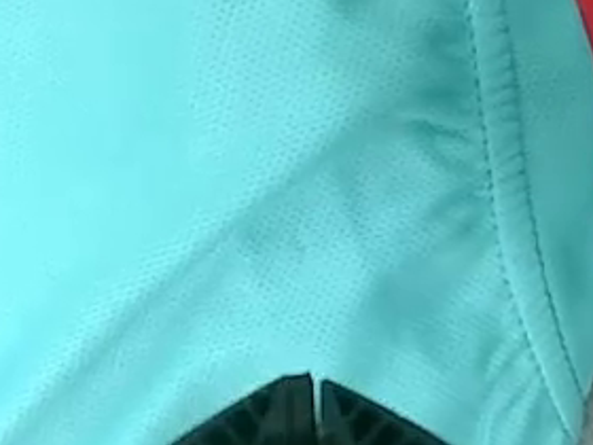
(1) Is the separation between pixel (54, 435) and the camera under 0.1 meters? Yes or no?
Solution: no
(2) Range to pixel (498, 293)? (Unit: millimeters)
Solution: 187 millimeters
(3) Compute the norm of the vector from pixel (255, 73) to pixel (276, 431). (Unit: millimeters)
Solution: 78 millimeters
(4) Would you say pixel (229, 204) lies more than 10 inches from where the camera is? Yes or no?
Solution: no
